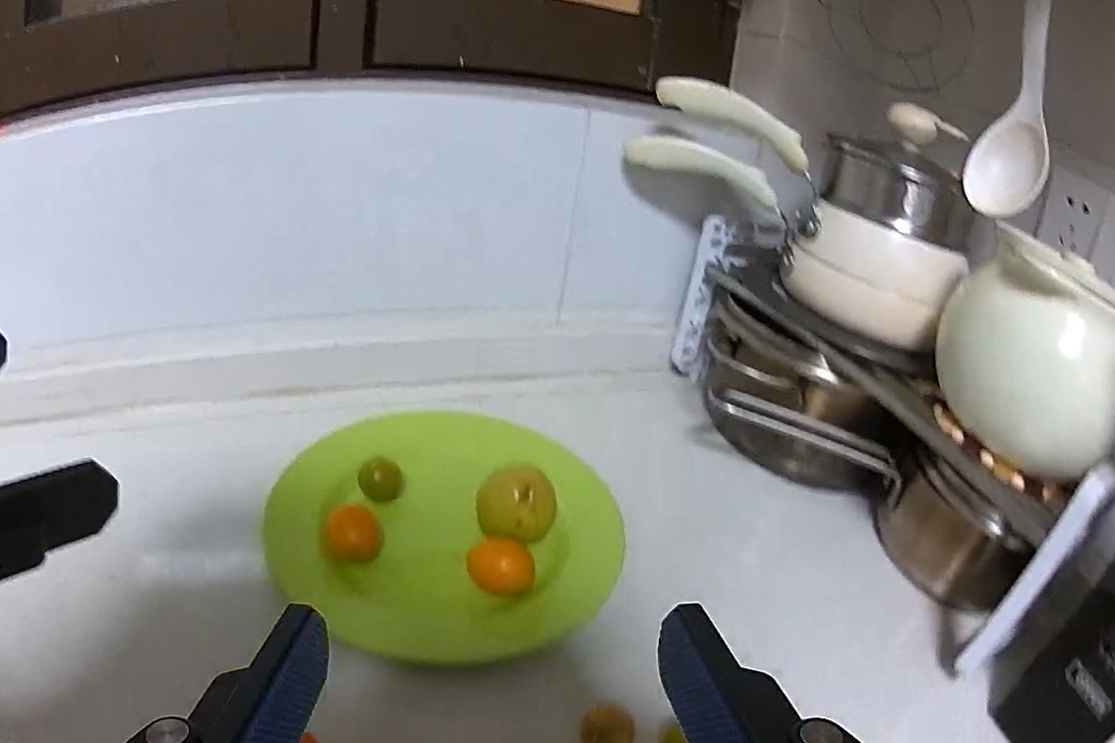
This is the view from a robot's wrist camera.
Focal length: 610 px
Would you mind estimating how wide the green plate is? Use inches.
8.4 inches, roughly.

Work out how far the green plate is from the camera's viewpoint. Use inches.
12.7 inches, roughly.

